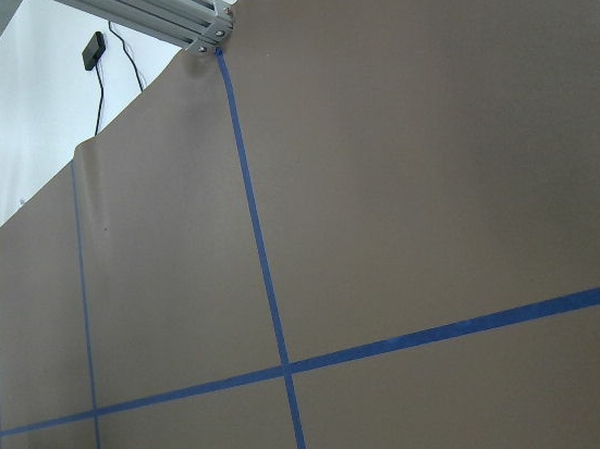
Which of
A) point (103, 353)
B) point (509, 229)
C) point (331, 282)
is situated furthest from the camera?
point (103, 353)

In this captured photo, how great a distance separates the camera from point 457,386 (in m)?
0.36

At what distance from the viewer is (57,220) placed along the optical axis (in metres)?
0.86

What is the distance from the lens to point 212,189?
574 millimetres

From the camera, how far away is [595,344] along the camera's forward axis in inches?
12.01

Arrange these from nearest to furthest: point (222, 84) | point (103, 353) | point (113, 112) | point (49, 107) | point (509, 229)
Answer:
point (509, 229) < point (222, 84) < point (103, 353) < point (113, 112) < point (49, 107)

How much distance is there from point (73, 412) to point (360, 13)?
0.70 m

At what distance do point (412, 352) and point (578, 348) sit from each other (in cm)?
12.1

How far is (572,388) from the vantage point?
0.31m

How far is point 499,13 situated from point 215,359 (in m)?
0.43

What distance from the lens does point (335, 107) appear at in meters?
0.46

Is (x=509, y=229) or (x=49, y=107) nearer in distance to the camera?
(x=509, y=229)

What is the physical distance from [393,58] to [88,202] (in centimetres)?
55.4

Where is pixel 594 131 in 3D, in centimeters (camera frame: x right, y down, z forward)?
(18.7, -5.9, 31.0)

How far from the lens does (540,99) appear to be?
0.33 m

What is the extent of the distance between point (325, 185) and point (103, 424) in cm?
49.8

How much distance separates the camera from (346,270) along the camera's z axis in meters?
0.44

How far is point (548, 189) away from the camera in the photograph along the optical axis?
1.075ft

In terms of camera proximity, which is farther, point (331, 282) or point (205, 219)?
point (205, 219)

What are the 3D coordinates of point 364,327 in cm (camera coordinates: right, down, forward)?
(5.4, 8.7, 42.3)

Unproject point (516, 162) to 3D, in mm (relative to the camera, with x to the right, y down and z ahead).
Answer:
(150, -43, 342)

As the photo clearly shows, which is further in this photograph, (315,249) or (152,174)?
(152,174)

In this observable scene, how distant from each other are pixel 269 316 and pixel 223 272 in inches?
3.31
